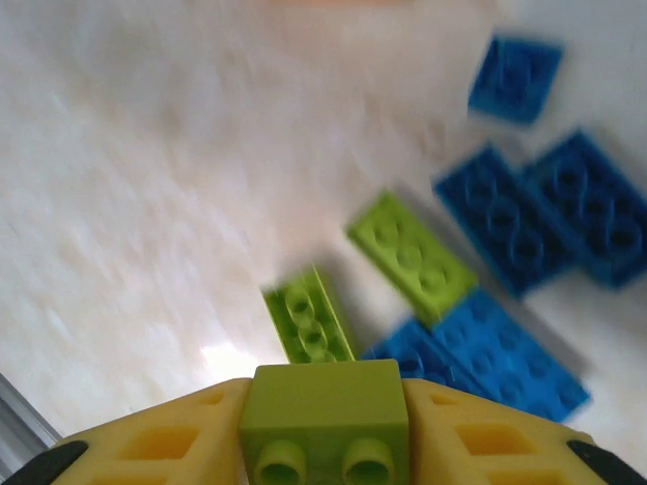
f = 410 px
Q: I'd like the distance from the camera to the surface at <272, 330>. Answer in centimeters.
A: Roughly 22.6 centimeters from the viewpoint.
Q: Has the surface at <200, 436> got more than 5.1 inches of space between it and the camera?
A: no
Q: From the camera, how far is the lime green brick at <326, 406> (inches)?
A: That's 3.1 inches.
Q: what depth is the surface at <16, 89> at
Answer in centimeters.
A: It's about 29.7 centimeters away.
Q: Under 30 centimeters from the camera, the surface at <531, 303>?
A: yes
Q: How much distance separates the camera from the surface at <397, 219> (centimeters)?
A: I'd estimate 20.1 centimeters.
